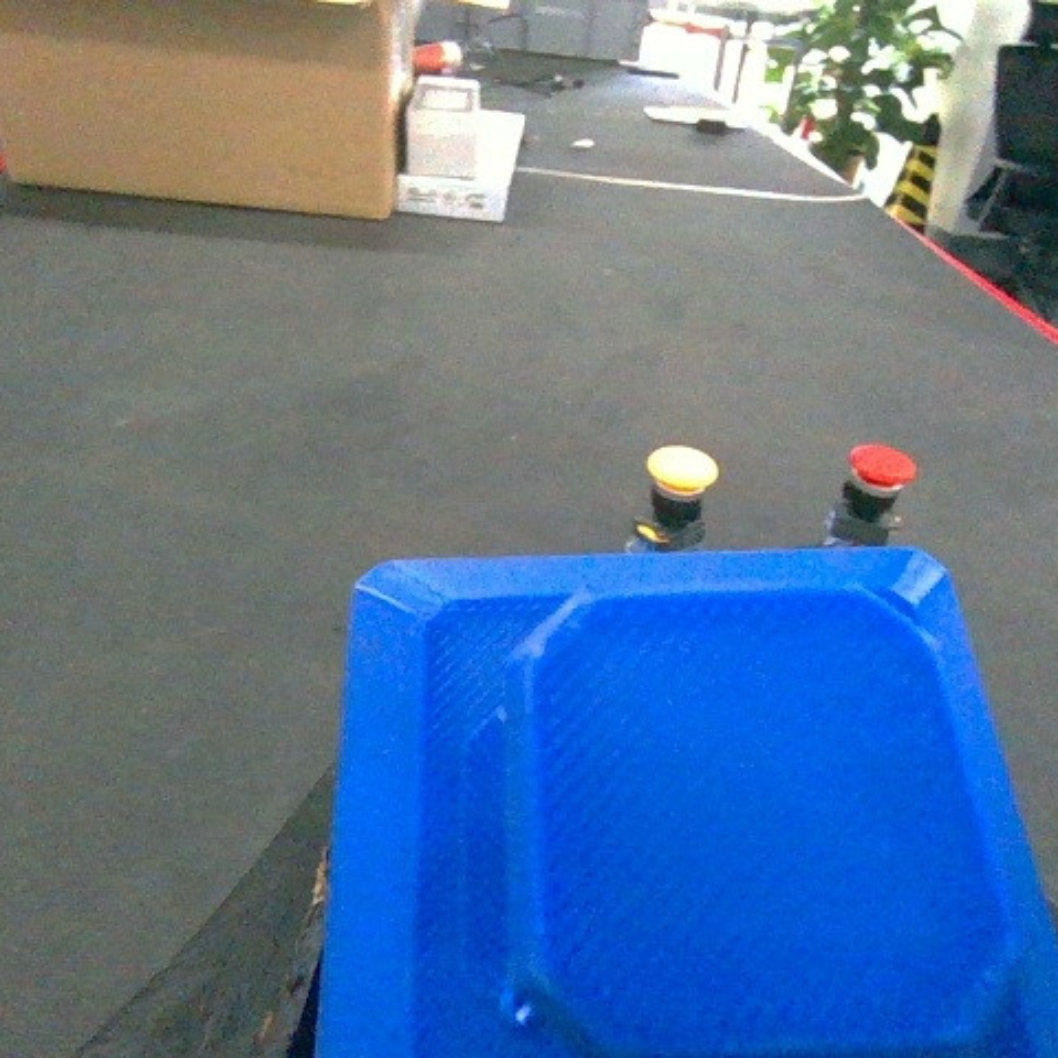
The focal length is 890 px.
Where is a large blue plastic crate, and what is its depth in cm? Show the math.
Position in the image: (675, 805)
Edges: (338, 803), (1012, 803)
Size in pixels = 1012 - 338 = 674 px
Real size ~ 4.8 cm
Depth = focal length * real size / size in pixels = 890 * 4.8 / 674 = 6.3 cm
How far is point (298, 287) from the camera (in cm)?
90.2
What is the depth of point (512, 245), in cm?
109.4
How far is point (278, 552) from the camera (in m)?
0.536
